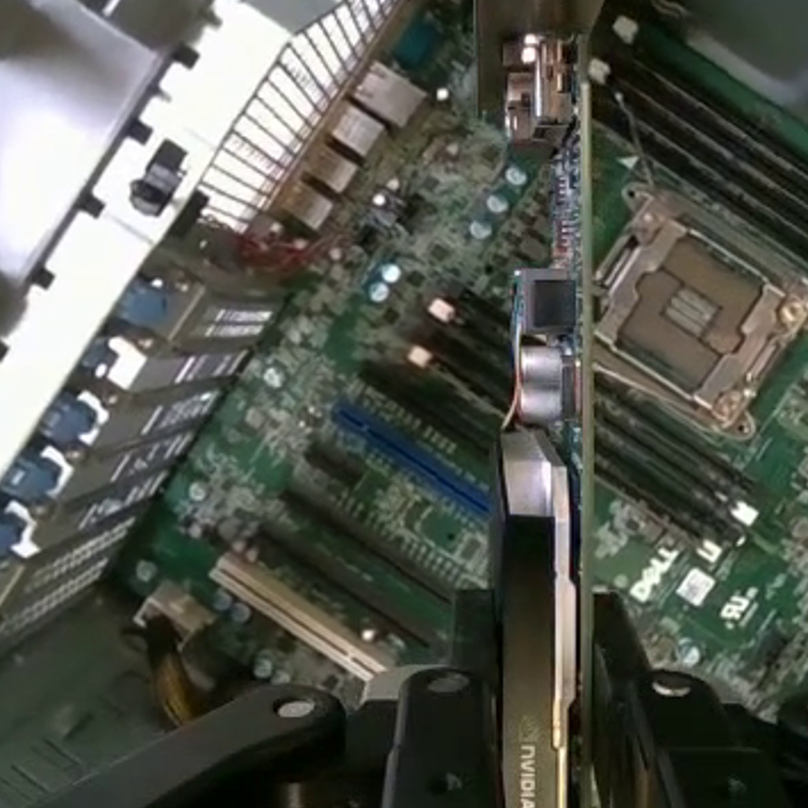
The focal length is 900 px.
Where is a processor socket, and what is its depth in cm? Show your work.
Pixel: (704, 317)
Edge pixels: (607, 259), (780, 361)
Size in the image = sqrt((780 - 607)^2 + (361 - 259)^2) = 201 px
True size ≈ 8.3 cm
Depth = focal length * true size / size in the image = 900 * 8.3 / 201 = 37.2 cm
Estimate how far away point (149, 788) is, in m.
0.090
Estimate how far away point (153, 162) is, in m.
0.228
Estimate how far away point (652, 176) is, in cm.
37.3
